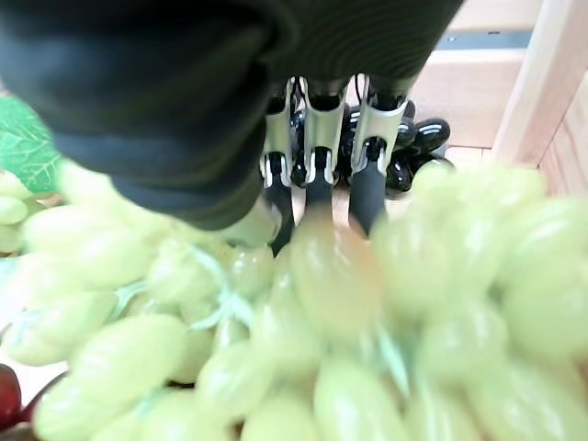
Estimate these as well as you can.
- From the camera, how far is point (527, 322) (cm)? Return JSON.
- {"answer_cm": 6.8}
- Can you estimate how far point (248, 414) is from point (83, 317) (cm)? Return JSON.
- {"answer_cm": 5.6}
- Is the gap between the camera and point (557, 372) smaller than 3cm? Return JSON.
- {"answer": false}
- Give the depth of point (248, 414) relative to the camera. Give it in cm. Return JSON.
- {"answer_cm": 7.6}
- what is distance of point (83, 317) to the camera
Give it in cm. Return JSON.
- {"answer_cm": 8.7}
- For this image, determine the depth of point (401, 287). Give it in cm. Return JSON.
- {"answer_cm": 7.7}
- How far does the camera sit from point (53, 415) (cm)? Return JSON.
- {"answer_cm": 7.6}
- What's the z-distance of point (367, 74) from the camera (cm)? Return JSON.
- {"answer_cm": 7.1}
